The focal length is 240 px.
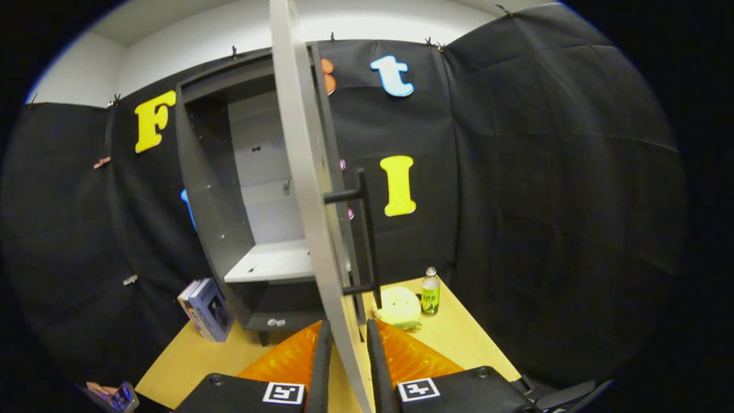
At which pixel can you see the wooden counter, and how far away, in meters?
[472,342], 0.481 meters

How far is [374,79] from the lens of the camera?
0.941 m

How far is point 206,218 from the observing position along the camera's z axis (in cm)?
50.2

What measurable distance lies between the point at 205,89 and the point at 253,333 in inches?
34.99

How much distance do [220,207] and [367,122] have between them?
0.715 m

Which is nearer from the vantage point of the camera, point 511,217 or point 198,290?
point 198,290

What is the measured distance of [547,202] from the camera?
26.89 inches

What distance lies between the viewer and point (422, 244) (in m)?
1.140

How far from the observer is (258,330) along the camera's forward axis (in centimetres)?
54.2

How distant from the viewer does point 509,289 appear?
35.13 inches

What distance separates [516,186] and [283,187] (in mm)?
877

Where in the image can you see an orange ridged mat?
[413,360]

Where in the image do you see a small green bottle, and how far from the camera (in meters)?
(430,291), 0.654 meters

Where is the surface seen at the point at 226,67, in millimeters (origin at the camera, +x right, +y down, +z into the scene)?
(-324, -398, 408)

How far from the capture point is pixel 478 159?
3.258 feet

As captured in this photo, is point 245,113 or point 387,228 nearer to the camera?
point 245,113

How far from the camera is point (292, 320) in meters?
0.592

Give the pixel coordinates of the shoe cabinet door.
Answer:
[312,189]

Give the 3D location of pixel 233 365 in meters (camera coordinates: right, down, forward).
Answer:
(-0.399, 0.557, 0.485)

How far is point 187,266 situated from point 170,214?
273mm

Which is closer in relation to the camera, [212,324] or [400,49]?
[212,324]
